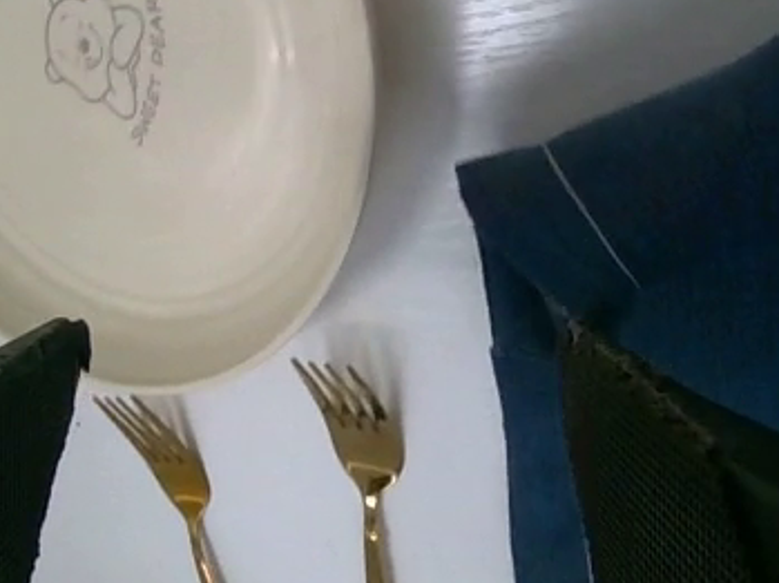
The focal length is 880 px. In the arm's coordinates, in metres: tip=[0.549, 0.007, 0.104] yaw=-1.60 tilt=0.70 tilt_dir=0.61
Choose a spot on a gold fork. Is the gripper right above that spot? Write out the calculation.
Gold fork: pixel (172, 459)
Where the gripper would land: (478, 202)
Error right in the picture ≈ -0.108 m
Error up in the picture ≈ -0.111 m
Picture right, in the arm's axes = (cos(yaw), sin(yaw)) = (cos(-1.60), sin(-1.60)) = (-0.029, -1.000)
Picture up, in the arm's axes = (-sin(yaw), cos(yaw)) = (1.000, -0.029)
Move = error right * picture right + error up * picture up = -0.108 * (-0.029, -1.000) + (-0.111) * (1.000, -0.029) = (-0.108, 0.111) m
Target = tip + move = (0.549, 0.007) + (-0.108, 0.111) = (0.441, 0.118) m
Length of the move = sqrt((-0.108)^2 + 0.111^2) = 0.155 m
Lined up (within 0.02 m)? 0.155 >= 0.02, so no
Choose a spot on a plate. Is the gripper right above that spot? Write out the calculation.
Plate: pixel (92, 14)
Where the gripper would land: (478, 202)
Error right in the picture ≈ -0.117 m
Error up in the picture ≈ 0.041 m
Picture right, in the arm's axes = (cos(yaw), sin(yaw)) = (cos(-1.60), sin(-1.60)) = (-0.029, -1.000)
Picture up, in the arm's axes = (-sin(yaw), cos(yaw)) = (1.000, -0.029)
Move = error right * picture right + error up * picture up = -0.117 * (-0.029, -1.000) + 0.041 * (1.000, -0.029) = (0.044, 0.116) m
Target = tip + move = (0.549, 0.007) + (0.044, 0.116) = (0.593, 0.123) m
Length of the move = sqrt(0.044^2 + 0.116^2) = 0.124 m
Lined up (within 0.02 m)? 0.124 >= 0.02, so no
